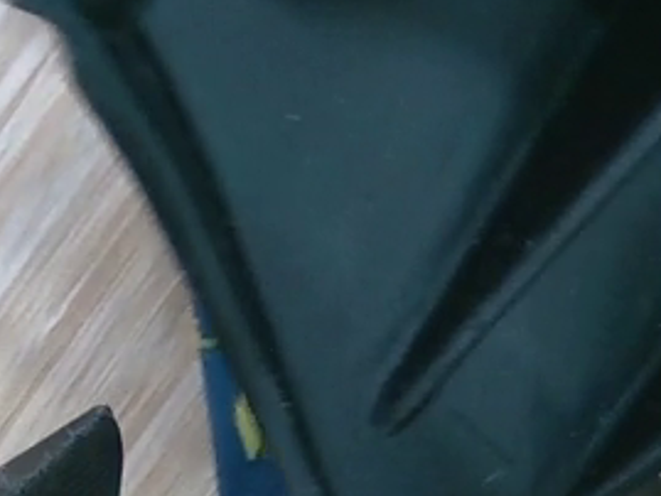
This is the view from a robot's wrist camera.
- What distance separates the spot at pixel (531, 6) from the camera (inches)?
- roughly 2.7 in
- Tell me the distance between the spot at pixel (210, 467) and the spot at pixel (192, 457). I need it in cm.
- roughly 0.4 cm
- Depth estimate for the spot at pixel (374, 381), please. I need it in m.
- roughly 0.083 m
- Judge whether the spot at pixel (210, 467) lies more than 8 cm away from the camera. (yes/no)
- yes
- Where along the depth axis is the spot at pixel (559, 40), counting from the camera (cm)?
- roughly 6.9 cm
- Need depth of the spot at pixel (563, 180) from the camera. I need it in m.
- roughly 0.070 m
